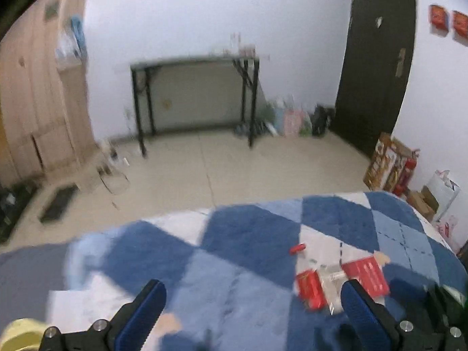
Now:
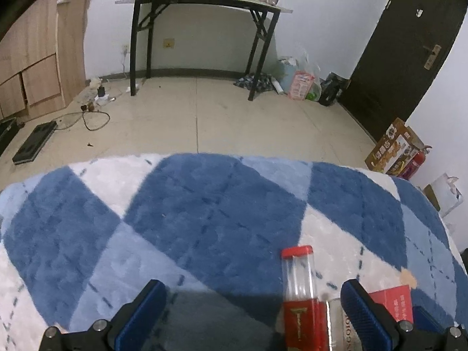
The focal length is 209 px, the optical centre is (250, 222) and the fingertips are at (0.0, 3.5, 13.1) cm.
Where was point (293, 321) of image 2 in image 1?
[302, 284]
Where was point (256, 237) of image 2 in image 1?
[274, 246]
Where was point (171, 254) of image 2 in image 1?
[230, 260]
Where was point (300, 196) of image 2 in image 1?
[296, 220]
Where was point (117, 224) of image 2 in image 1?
[193, 249]
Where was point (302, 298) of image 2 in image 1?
[304, 271]
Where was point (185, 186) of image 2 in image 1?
[230, 224]
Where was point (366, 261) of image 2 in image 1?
[345, 250]
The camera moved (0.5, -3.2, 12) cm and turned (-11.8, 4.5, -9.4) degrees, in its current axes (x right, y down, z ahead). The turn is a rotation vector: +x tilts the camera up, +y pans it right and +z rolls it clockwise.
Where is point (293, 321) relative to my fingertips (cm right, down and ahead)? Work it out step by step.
Same point in image 1: (302, 284)
Lens distortion: large, but it mostly cancels out here
Without the rotation = (302, 284) rotated by (11.8, -4.5, 9.4) degrees = (276, 245)
Parallax in y = 245 - 321 = -76 px
Pixels from centre = 245 - 222 = 23 px
Depth = (focal length * move down - pixels from centre * move ahead) / parallax = (209 * (-3.2) - 23 * 12) / (-76) = (-668.8 - 276) / (-76) = -944.8 / (-76) = 12.4 cm
Right of the camera ≈ 2.8 cm
Down from the camera ≈ 6.5 cm
Offset = (right, down, depth) - fingertips = (2.8, 6.5, 12.4) - (0.0, 3.5, 13.1) = (2.8, 3.0, -0.7) cm
Would the fingertips close on that exact spot? no
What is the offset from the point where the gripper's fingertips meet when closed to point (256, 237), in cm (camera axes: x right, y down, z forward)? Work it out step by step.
Same point in image 1: (274, 246)
Lens distortion: small
Without the rotation = (274, 246) rotated by (11.8, -4.5, 9.4) degrees = (257, 205)
Parallax in y = 205 - 237 = -32 px
Pixels from centre = 205 - 222 = -17 px
Depth = (focal length * move down - pixels from centre * move ahead) / parallax = (209 * (-3.2) - (-17) * 12) / (-32) = (-668.8 - (-204)) / (-32) = -464.8 / (-32) = 14.5 cm
Right of the camera = (x - centre x) * depth / focal length = (256 - 250) * 14.5 / 209 = 0.4 cm
Down from the camera = (y - centre y) * depth / focal length = (237 - 222) * 14.5 / 209 = 1.0 cm
Offset = (right, down, depth) - fingertips = (0.4, 1.0, 14.5) - (0.0, 3.5, 13.1) = (0.4, -2.5, 1.4) cm
Would the fingertips close on that exact spot? no
